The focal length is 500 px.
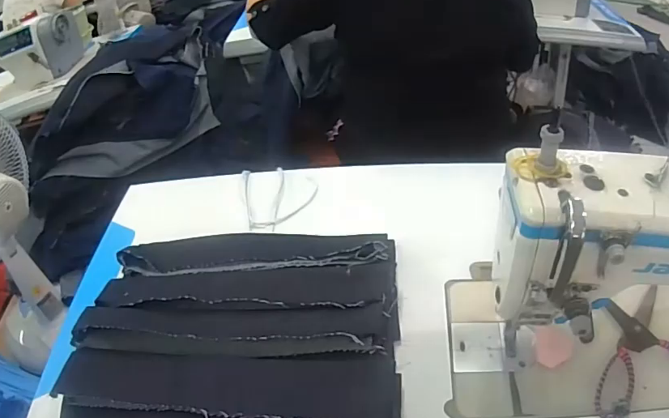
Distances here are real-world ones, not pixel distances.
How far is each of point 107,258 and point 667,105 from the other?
2.267 meters

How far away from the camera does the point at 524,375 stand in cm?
46.8

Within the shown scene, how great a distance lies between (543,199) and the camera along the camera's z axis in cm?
34.5

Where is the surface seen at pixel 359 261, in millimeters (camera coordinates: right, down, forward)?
(28, 57, 542)

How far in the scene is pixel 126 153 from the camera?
1032 millimetres

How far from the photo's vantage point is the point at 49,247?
0.950 meters

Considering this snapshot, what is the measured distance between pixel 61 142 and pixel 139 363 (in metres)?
0.740

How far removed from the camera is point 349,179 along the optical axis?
738mm

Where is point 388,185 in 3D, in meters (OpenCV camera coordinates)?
(0.077, -0.034, 0.721)

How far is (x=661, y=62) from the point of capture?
1.966m

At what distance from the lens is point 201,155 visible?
3.730ft

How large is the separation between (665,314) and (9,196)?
0.938m

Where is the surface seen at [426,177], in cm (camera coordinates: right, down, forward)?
(13.4, -4.8, 73.0)

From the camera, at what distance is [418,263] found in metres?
0.596

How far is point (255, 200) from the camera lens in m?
0.721
